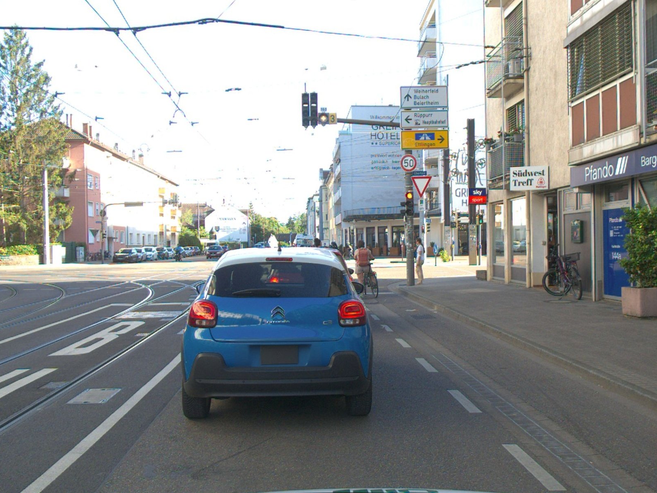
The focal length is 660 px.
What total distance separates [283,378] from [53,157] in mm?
59715

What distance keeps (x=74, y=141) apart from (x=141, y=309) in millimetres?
58440

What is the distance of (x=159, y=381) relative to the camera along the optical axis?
24.8 feet

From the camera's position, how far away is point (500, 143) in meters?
21.3

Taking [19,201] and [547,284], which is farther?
[19,201]

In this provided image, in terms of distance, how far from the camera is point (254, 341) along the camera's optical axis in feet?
18.1

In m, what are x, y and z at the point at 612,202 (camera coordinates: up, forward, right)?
(0.91, 14.21, 6.18)

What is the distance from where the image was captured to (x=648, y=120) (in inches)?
450

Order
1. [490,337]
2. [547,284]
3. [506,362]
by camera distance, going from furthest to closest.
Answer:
[547,284] → [490,337] → [506,362]

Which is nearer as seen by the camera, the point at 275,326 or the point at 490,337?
the point at 275,326

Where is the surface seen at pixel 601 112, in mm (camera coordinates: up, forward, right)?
(2563, 13137, 5496)

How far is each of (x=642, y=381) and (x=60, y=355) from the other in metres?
7.51

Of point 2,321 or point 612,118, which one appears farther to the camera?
point 2,321

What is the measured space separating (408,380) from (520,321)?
4.95m

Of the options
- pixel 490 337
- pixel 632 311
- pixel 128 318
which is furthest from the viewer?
pixel 128 318

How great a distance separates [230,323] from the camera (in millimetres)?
5596

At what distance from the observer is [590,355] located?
322 inches

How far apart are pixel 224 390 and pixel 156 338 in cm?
587

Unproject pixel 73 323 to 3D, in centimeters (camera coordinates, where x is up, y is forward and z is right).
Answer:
(-143, 1322, -502)

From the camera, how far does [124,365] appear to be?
875cm

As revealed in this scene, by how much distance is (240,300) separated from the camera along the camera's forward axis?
18.6 ft

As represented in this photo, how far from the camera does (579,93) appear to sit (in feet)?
46.3

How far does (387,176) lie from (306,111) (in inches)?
2038
